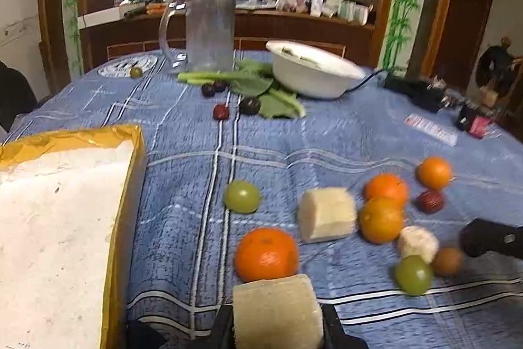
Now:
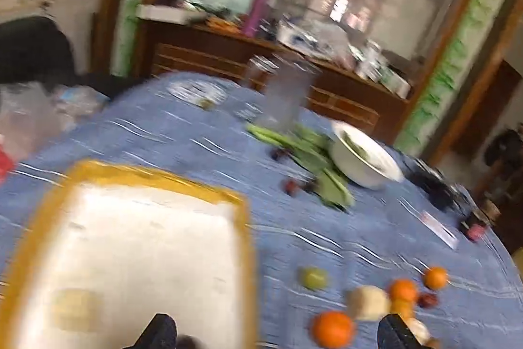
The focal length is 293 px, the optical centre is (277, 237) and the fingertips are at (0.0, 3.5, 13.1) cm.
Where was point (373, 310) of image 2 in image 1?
[325, 215]
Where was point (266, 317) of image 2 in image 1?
[161, 256]
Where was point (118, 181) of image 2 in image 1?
[18, 159]
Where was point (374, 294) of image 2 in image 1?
[322, 193]
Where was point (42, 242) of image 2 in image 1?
out of view
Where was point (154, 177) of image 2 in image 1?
[47, 141]
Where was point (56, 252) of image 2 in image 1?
out of view
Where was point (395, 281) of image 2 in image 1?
[370, 179]
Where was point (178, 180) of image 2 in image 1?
[69, 135]
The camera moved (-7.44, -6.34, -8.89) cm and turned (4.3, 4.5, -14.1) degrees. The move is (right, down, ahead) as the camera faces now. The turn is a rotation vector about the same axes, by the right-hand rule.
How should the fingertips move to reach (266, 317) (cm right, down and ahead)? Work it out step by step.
Match in image 1: (161, 256)
Lens distortion: small
Corrected for the turn = (161, 256) rotated by (-4.3, -4.5, 14.1) degrees = (129, 246)
Disparity in x = 129 − 266 = -137 px
Pixels from centre = 129 − 277 = -148 px
Depth = (focal length × move right − pixels from centre × move ahead) / disparity = (293 × (-7.44) − (-148) × (-8.89)) / (-137) = (-2179.92 − 1315.72) / (-137) = -3495.64 / (-137) = 25.5 cm
Right of the camera ≈ -1.0 cm
Down from the camera ≈ 7.2 cm
From the fingertips = (right, down, depth) − fingertips = (-1.0, 7.2, 25.5) − (0.0, 3.5, 13.1) = (-1.0, 3.7, 12.4) cm
Between the fingers? no
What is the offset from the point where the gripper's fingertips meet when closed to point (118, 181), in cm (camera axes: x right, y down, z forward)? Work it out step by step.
Match in image 1: (18, 159)
Lens distortion: too large to triangulate
Depth ≈ 26.7 cm
Right of the camera ≈ -16.5 cm
Down from the camera ≈ -5.8 cm
From the fingertips = (right, down, depth) − fingertips = (-16.5, -5.8, 26.7) − (0.0, 3.5, 13.1) = (-16.5, -9.3, 13.6) cm
Between the fingers? no
